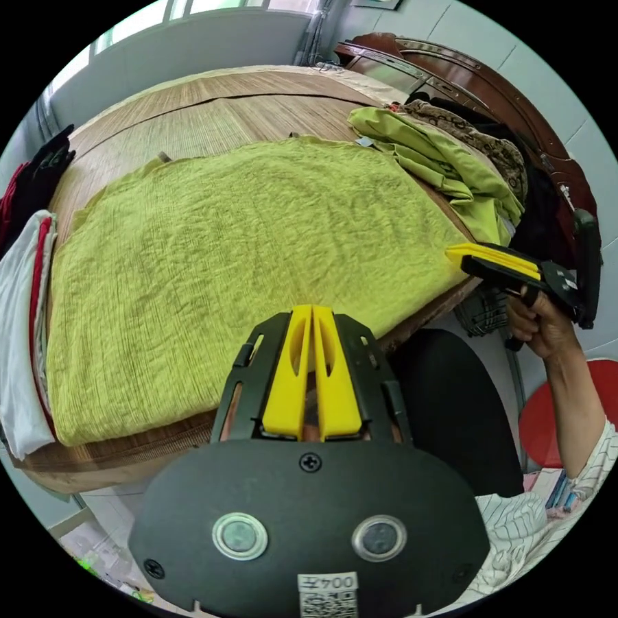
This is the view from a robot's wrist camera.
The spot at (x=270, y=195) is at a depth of 23.2cm.
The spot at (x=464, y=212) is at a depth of 34.5cm.
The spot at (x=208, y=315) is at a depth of 17.6cm.
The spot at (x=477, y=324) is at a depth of 96.8cm.
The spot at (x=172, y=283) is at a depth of 17.4cm.
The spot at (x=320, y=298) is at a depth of 20.2cm.
